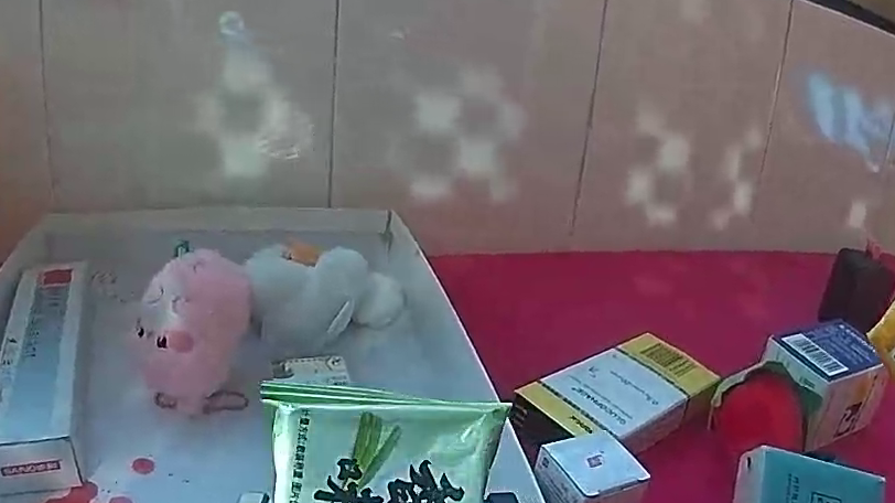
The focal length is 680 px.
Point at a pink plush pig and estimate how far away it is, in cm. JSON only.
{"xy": [193, 320], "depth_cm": 30.7}
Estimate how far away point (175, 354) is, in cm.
30.4
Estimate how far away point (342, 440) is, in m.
0.126
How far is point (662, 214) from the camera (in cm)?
54.5
